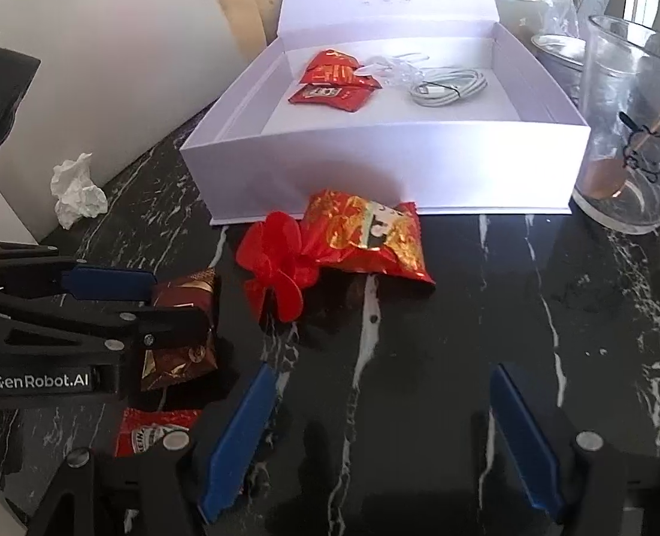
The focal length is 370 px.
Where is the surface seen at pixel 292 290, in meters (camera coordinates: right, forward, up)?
(-0.016, 0.155, -0.009)

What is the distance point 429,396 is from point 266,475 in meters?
0.07

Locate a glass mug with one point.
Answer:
(649, 134)

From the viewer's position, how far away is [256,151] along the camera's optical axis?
187 millimetres

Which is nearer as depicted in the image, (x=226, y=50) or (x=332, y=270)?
(x=332, y=270)

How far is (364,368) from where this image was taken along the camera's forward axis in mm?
154

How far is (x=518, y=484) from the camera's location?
108mm

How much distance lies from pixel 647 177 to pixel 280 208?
0.674ft

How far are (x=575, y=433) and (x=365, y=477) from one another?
0.08 metres

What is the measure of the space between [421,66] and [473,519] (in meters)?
0.38

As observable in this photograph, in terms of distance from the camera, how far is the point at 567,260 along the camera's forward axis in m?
0.16

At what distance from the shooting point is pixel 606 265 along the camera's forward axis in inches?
6.15

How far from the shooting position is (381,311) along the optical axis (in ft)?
0.56

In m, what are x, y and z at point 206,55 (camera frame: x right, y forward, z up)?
(-0.150, 0.358, 0.241)

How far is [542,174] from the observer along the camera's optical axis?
6.63 inches

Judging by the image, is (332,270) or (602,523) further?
(332,270)

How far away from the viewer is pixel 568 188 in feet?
0.56

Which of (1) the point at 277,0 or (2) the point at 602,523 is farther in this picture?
(1) the point at 277,0
